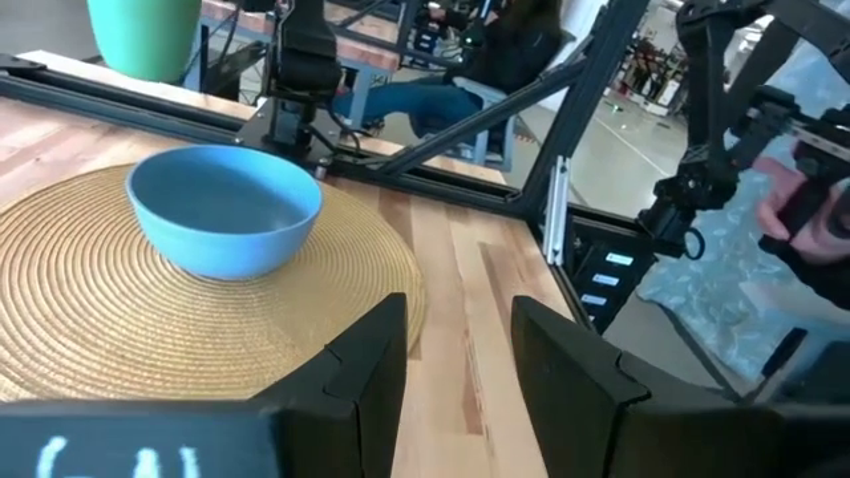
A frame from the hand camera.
How far should the end effector advance along its axis to be level with the blue bowl @ (226, 199)?
(A) 0.306 m
(B) 0.459 m
Answer: A
Check whether the blue bowl @ (226, 199) lies right of the TCP.
(A) Yes
(B) No
Answer: B
